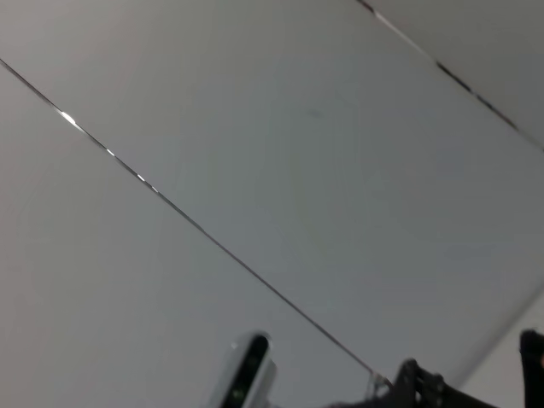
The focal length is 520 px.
Find the distance between the surface at 94,151 and the camera.
=> about 59.5 centimetres
Is the surface at 210,12 more than 75 centimetres from where the picture was taken? Yes or no?
=> no
How far back from the lens is the surface at 377,299?
=> about 56.2 centimetres
dist the surface at 127,119 to the surface at 193,379?
=> about 30.0 centimetres
